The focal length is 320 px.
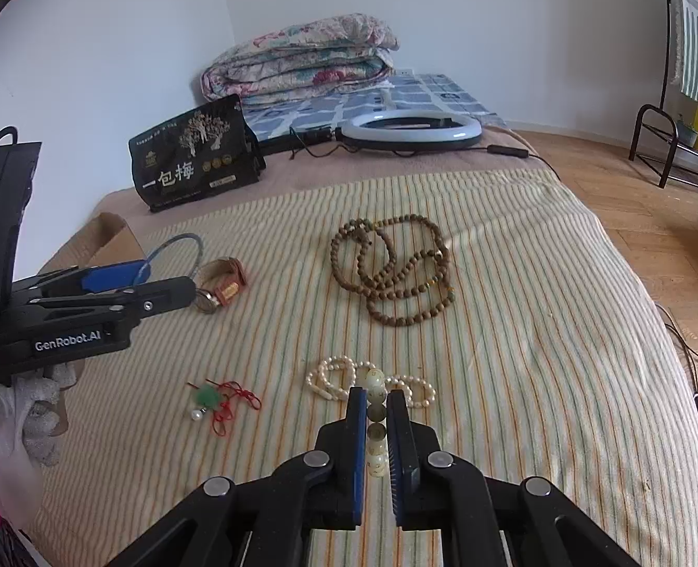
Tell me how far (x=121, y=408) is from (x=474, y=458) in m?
0.281

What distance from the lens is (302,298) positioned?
26.9cm

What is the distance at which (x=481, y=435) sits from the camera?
0.163 m

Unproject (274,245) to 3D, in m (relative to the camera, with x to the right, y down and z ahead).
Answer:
(-0.079, -0.041, 0.332)

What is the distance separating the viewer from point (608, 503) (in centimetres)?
10.7

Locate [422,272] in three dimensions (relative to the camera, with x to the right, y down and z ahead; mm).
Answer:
(62, -10, 269)

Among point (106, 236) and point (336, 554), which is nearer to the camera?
point (336, 554)

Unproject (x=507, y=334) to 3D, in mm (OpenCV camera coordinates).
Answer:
(115, 36, 211)

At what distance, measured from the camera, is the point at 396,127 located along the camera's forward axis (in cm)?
58.6

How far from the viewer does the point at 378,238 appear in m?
0.312

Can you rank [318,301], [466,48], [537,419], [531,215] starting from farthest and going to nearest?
1. [466,48]
2. [531,215]
3. [318,301]
4. [537,419]

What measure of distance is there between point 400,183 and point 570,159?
1325 mm

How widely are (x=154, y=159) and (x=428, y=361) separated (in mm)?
539

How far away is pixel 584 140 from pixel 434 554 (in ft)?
6.813

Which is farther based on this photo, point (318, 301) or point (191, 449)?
point (318, 301)

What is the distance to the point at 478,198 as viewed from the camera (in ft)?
1.105

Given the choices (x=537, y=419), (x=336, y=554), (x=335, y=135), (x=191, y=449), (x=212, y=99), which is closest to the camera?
(x=336, y=554)

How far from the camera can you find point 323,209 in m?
0.370

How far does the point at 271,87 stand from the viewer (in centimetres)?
101.9

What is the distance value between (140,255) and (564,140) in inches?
75.18

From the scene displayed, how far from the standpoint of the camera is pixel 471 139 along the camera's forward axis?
0.452m

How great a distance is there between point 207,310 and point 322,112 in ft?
2.547
